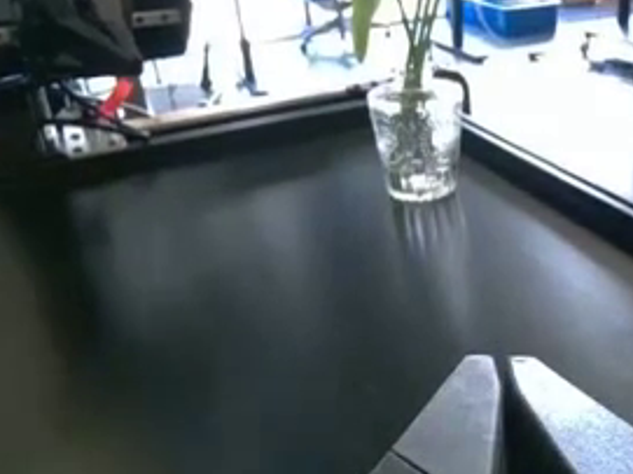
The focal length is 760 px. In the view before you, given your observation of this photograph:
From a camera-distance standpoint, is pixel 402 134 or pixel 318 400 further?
pixel 402 134

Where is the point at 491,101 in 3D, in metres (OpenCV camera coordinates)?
(0.876, -0.672, 3.705)

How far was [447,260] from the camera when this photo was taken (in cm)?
47.8

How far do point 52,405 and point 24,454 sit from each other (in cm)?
3.6

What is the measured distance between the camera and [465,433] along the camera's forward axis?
0.076 m

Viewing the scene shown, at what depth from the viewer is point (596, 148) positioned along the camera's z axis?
295.7 centimetres

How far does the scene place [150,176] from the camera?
27.75 inches

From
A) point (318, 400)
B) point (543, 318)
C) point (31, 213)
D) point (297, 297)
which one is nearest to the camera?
point (318, 400)

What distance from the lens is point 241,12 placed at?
173.82 inches

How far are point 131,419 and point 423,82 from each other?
31.5 centimetres

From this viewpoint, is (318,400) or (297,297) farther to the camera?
(297,297)

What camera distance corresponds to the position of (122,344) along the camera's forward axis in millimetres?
438

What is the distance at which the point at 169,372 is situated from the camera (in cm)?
40.6

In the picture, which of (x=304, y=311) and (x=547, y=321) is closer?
(x=547, y=321)

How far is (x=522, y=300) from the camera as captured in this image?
0.420 meters

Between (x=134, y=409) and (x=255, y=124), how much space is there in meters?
0.415

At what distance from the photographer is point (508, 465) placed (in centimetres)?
9.3

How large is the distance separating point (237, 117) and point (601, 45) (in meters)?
3.943

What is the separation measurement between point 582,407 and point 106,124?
70.5 centimetres

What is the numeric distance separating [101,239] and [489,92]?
11.469ft

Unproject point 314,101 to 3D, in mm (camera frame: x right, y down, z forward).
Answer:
(2, -141, 808)

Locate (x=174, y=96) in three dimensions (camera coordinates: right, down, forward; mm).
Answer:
(-416, -423, 2422)

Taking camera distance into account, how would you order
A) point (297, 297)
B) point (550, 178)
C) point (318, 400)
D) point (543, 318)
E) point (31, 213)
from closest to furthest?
1. point (318, 400)
2. point (543, 318)
3. point (297, 297)
4. point (550, 178)
5. point (31, 213)
